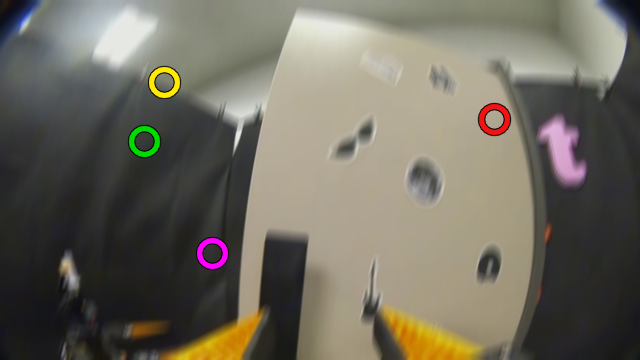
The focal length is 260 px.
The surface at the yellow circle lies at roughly 1817 mm from the camera.
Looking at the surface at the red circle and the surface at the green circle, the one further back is the surface at the green circle.
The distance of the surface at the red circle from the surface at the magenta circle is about 1029 mm.
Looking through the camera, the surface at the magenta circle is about 915 mm away.
